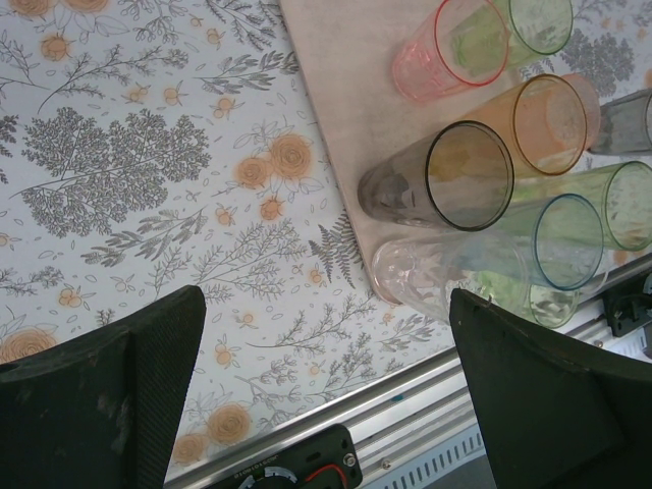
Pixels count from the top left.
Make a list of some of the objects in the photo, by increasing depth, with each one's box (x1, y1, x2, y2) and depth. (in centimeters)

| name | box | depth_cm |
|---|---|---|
| clear plastic cup | [372, 230, 580, 328] | 32.1 |
| clear plastic cup | [464, 74, 588, 177] | 34.0 |
| clear plastic cup | [495, 194, 604, 291] | 35.0 |
| clear plastic cup | [513, 161, 652, 251] | 35.8 |
| clear plastic cup | [359, 121, 514, 231] | 35.9 |
| clear plastic cup | [494, 0, 574, 68] | 39.8 |
| beige board | [281, 0, 521, 304] | 41.0 |
| clear plastic cup | [392, 0, 508, 103] | 44.1 |
| clear plastic cup | [589, 89, 652, 156] | 45.4 |

